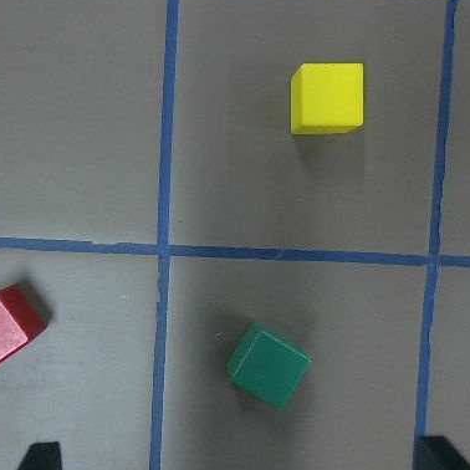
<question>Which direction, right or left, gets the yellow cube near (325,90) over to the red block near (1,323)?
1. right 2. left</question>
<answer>2</answer>
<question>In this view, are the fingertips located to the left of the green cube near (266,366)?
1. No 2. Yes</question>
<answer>2</answer>
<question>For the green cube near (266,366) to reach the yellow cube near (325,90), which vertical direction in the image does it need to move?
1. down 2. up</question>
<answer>2</answer>
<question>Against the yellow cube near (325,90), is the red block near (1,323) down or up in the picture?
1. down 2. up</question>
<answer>1</answer>
